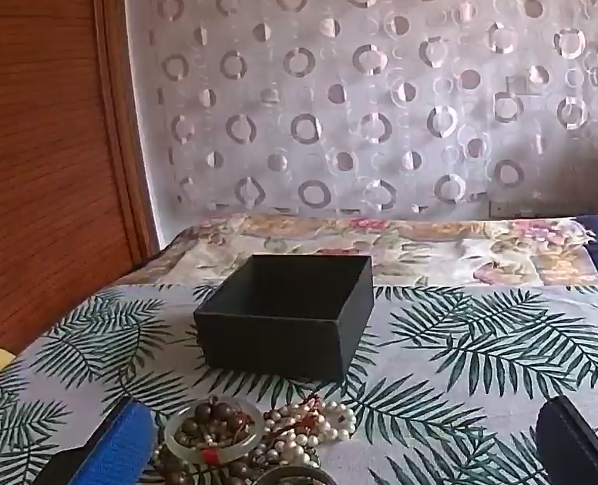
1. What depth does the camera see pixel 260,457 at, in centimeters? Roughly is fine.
I'd estimate 29 cm.
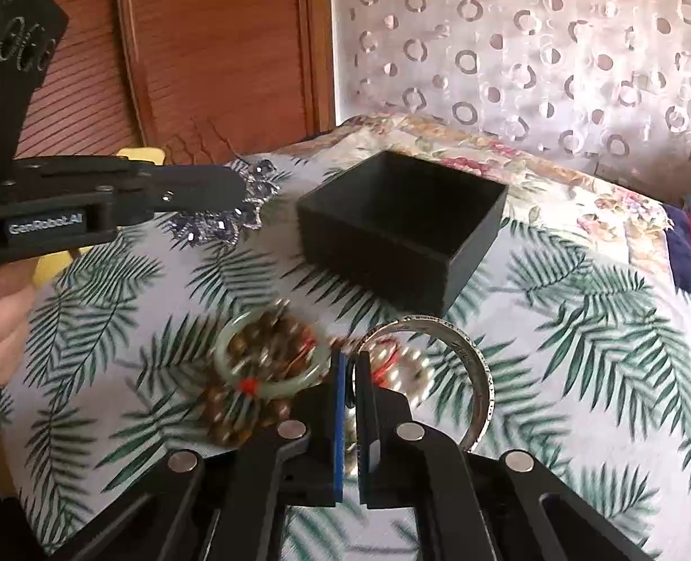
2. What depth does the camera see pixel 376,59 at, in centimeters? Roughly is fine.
I'd estimate 187 cm.
